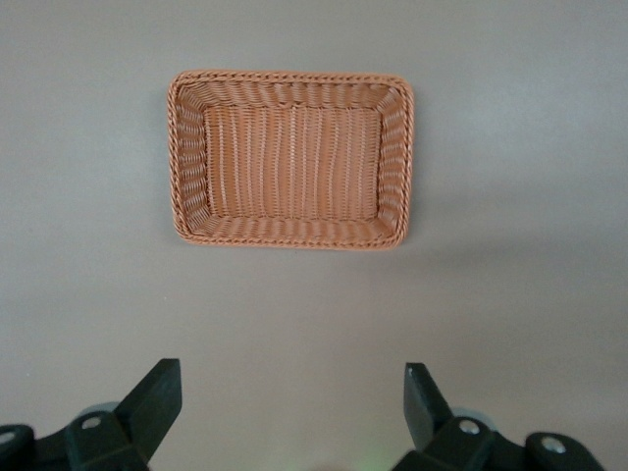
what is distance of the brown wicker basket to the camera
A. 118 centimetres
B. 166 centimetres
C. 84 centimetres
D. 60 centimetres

D. 60 centimetres

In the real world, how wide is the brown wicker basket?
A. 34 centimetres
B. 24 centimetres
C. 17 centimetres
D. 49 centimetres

B. 24 centimetres

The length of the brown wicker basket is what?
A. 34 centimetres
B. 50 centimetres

A. 34 centimetres

